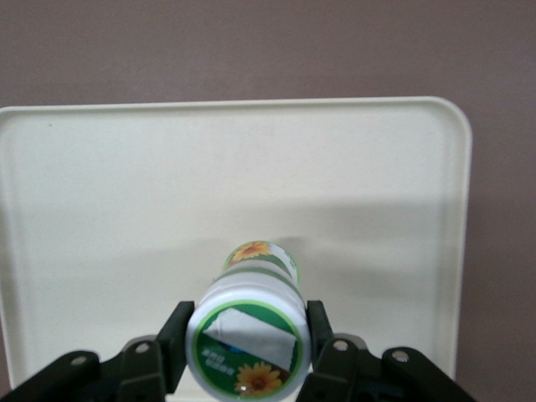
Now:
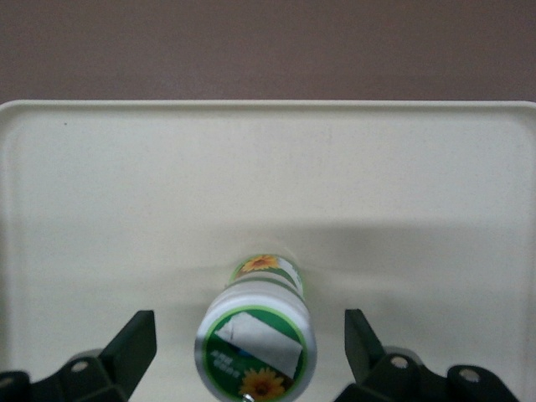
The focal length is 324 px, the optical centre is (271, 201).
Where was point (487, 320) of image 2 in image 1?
[407, 277]
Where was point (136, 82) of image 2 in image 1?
[108, 87]
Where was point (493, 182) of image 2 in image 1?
[410, 164]
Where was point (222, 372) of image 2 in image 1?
moved
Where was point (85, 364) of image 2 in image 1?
on the gripper
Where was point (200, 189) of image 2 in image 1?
[167, 177]
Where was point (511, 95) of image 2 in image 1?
[423, 90]
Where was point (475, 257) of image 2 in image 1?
[396, 226]
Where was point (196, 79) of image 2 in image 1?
[158, 84]
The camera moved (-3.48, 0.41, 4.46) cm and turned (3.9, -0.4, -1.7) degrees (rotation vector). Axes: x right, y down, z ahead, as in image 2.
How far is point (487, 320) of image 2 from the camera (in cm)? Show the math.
In image 1: (407, 277)
Lens distortion: small
With the camera's turn undone = (407, 277) rotated by (-3.9, 0.4, 1.7) degrees = (410, 305)
Parallax in x = 410 - 487 = -77 px
Pixels from centre = 410 - 271 = 139 px
Depth = (focal length * move right - pixels from centre * move ahead) / parallax = (324 * (-3.48) - 139 * 4.46) / (-77) = (-1127.52 - 619.94) / (-77) = -1747.46 / (-77) = 22.7 cm
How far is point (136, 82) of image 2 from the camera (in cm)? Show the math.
In image 1: (108, 87)
Lens distortion: small
With the camera's turn undone = (108, 87) rotated by (-3.9, 0.4, 1.7) degrees = (117, 107)
Parallax in y = 107 - 82 = 25 px
Pixels from centre = 107 - 201 = -94 px
Depth = (focal length * move down - pixels from centre * move ahead) / parallax = (324 * 0.41 - (-94) * 4.46) / 25 = (132.84 - (-419.24)) / 25 = 552.08 / 25 = 22.1 cm
